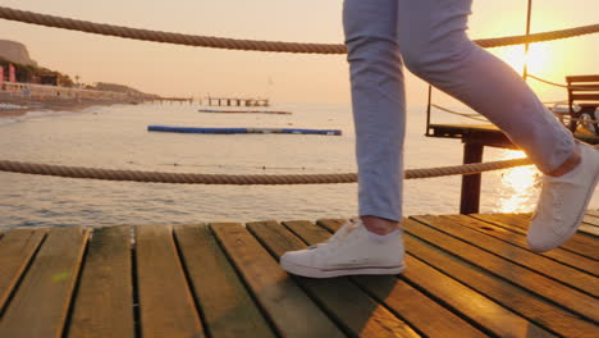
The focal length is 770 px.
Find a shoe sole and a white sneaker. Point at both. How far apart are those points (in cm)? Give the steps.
Shoe sole: pixel (339, 270), depth ≈ 167.6 cm
White sneaker: pixel (347, 255), depth ≈ 166.4 cm
Offset across the image ≈ 3.8 cm
Depth offset = 167.6 - 166.4 = 1.2 cm
Total distance = sqrt(offset across the image^2 + depth offset^2) = sqrt(3.8^2 + 1.2^2) = 4.0 cm
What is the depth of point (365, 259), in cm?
167.0
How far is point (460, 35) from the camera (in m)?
1.53
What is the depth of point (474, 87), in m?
1.54
